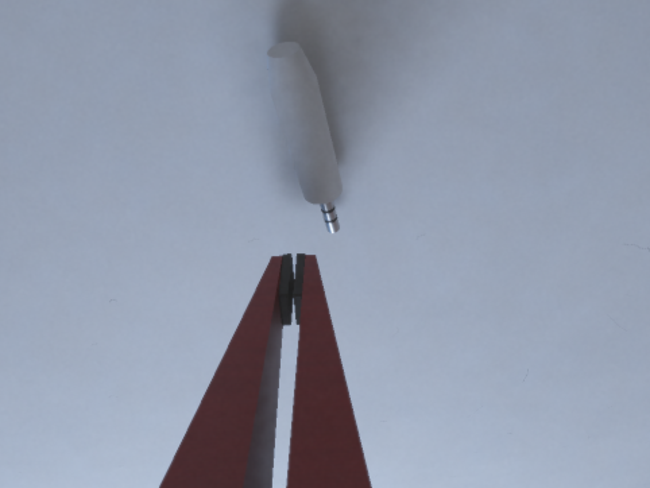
Which is farther out, the spot at column 185, row 326 or the spot at column 38, row 108?
The spot at column 185, row 326.

Please give distance of the spot at column 615, row 65 from the plug near column 305, row 127. Report lengths in millimeters. Spell it out.
Sixty-nine millimetres.

So which is further, the spot at column 615, row 65 or the spot at column 456, row 171?
The spot at column 456, row 171.

Is the plug near column 305, row 127 less than 230 millimetres away from where the picture was taken?
Yep.

Camera-to-spot at column 596, row 260 range? Report lengths in millimeters. Spell it out.
One hundred forty-eight millimetres.

